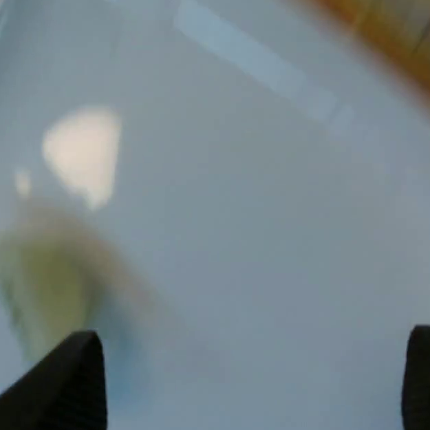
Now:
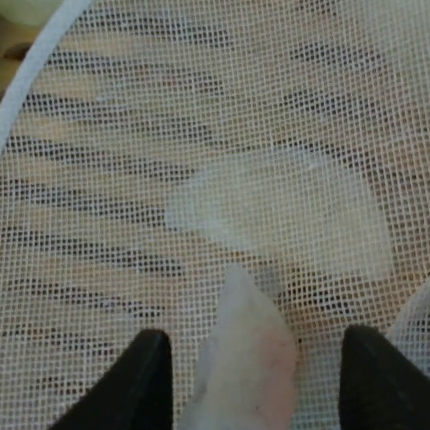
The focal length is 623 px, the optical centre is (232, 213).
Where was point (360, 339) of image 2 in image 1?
on the gripper
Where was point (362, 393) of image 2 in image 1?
on the gripper
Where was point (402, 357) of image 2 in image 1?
on the gripper
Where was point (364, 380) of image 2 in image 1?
on the gripper
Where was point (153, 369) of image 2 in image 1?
on the gripper
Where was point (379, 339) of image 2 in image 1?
on the gripper
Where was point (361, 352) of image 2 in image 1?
on the gripper
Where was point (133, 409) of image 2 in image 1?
on the gripper
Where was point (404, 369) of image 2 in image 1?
on the gripper
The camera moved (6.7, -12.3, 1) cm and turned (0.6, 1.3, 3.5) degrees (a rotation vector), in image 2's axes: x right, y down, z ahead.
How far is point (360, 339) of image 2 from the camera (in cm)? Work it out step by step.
In image 1: it moves with the camera, so can't triangulate
Estimated depth ≈ 10.6 cm
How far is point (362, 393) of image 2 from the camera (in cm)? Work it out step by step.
In image 1: it moves with the camera, so can't triangulate
Estimated depth ≈ 10.0 cm
